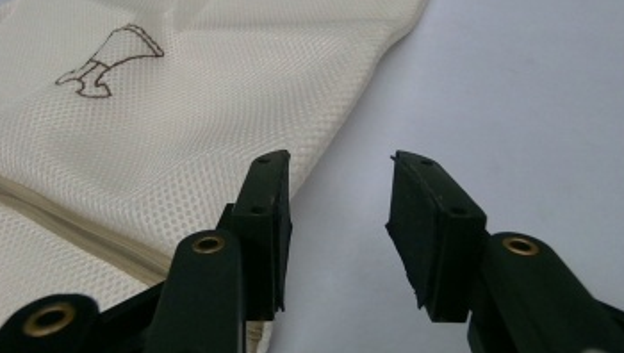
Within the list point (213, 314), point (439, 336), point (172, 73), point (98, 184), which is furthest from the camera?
point (172, 73)

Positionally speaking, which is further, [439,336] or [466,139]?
[466,139]

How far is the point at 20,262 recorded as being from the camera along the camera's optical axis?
0.202 m

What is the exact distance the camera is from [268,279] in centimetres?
7.8

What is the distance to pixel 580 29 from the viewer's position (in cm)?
25.6

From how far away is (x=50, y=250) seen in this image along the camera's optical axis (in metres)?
0.205

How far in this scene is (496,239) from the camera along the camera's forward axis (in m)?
0.074

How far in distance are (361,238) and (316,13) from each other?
19.2 cm

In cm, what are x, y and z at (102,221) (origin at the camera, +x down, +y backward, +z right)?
(2.4, -19.9, -10.8)

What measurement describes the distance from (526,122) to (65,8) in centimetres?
37.0

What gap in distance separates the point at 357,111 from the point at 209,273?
0.187 meters

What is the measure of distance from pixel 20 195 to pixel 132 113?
8.1 centimetres

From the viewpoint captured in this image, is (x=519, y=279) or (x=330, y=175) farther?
(x=330, y=175)

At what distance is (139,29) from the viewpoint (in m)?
0.292

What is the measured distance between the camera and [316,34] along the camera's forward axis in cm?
26.1

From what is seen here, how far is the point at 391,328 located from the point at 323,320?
0.095 feet

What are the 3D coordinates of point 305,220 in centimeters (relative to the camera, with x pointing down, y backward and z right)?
(2.2, -19.9, -0.3)

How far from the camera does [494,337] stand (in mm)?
68

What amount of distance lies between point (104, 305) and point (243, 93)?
0.470 feet

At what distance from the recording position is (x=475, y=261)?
77 millimetres

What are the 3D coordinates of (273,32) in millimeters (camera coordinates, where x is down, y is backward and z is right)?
(-101, -270, -27)

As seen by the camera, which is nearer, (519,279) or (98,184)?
(519,279)

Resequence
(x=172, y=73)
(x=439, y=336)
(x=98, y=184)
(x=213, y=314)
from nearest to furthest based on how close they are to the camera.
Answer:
1. (x=213, y=314)
2. (x=439, y=336)
3. (x=98, y=184)
4. (x=172, y=73)
